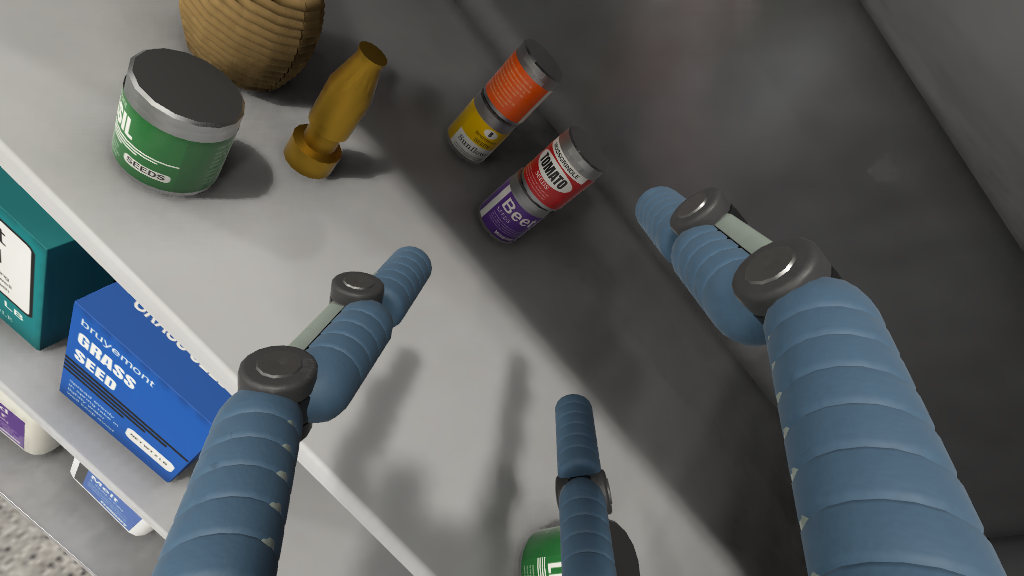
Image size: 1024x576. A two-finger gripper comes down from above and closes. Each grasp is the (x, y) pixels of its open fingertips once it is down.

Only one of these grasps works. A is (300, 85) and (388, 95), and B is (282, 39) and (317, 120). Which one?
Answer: A

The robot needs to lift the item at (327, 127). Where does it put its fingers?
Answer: [[309, 65], [383, 118]]

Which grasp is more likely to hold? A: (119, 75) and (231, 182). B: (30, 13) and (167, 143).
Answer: A

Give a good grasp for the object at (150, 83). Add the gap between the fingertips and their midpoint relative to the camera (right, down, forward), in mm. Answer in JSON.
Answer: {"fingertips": [[89, 96], [251, 157]], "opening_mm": 71, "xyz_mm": [-176, -84, 239]}

